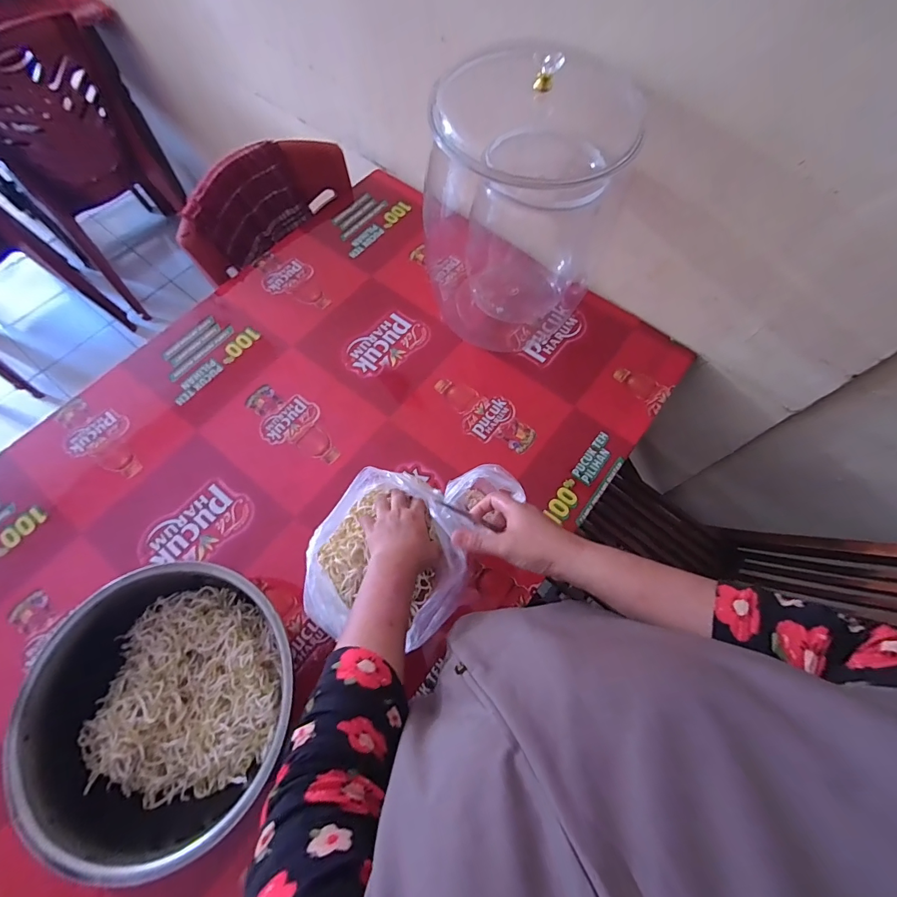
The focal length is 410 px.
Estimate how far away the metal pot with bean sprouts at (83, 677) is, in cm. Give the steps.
Edge pixels: (144, 567), (142, 885)
Actual size: about 38.6 cm
Size in pixels = sqrt((144 - 142)^2 + (885 - 567)^2) = 318 px
Depth = focal length * actual size / size in pixels = 410 * 38.6 / 318 = 49.8 cm
